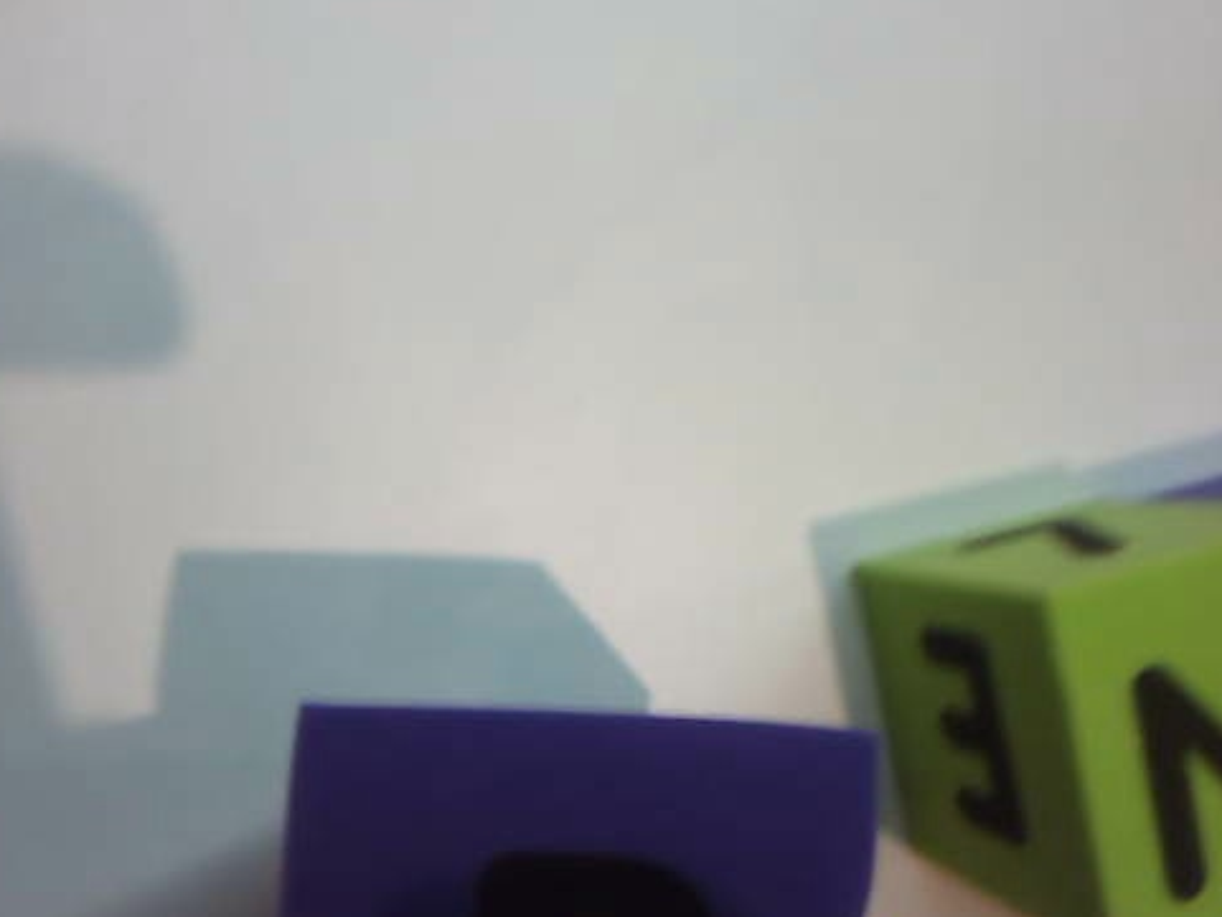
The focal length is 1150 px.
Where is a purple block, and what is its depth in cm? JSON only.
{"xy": [692, 859], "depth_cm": 9.4}
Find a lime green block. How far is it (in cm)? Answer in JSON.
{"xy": [1131, 702], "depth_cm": 14.6}
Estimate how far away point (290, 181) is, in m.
0.159
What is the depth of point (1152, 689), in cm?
14.7
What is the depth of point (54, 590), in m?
0.151
